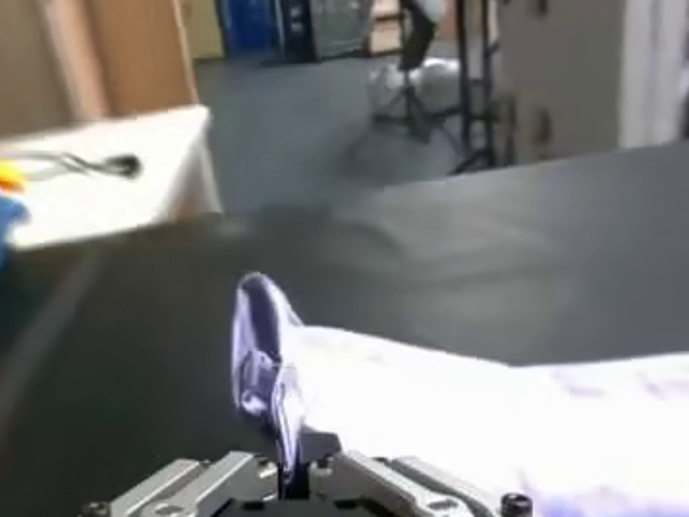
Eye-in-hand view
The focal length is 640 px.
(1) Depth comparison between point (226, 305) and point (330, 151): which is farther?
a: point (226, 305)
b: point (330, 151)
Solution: b
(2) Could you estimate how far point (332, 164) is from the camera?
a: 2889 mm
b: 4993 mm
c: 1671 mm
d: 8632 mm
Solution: a
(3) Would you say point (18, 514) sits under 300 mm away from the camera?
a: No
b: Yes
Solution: b
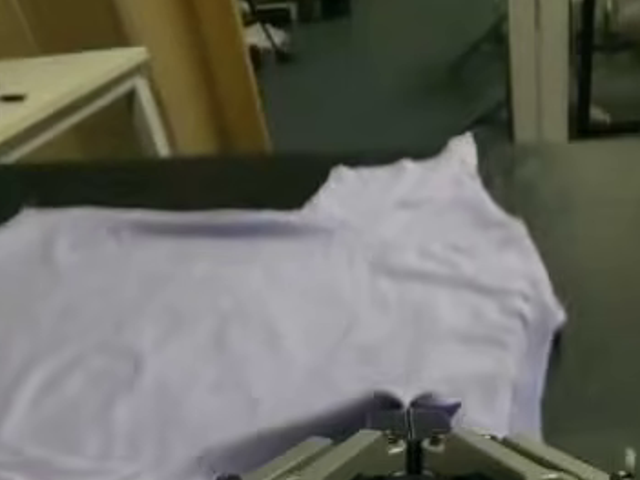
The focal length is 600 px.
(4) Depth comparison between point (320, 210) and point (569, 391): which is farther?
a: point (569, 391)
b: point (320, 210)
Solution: b
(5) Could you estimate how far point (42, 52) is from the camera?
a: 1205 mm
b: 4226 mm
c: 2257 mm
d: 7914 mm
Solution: c
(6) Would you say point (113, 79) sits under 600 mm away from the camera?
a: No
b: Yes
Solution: a
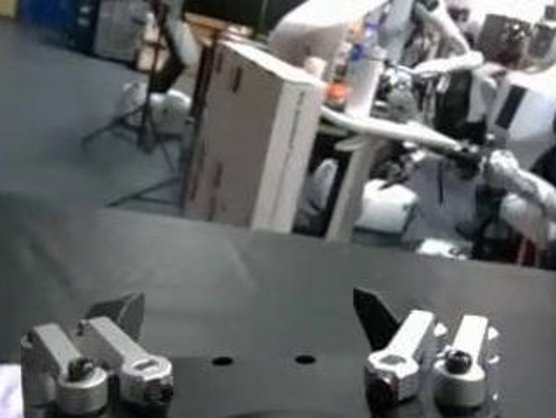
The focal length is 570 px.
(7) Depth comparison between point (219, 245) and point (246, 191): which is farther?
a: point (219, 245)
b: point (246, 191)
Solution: b
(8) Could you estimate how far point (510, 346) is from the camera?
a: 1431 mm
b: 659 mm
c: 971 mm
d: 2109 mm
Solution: b
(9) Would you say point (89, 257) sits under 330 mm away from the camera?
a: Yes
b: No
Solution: b
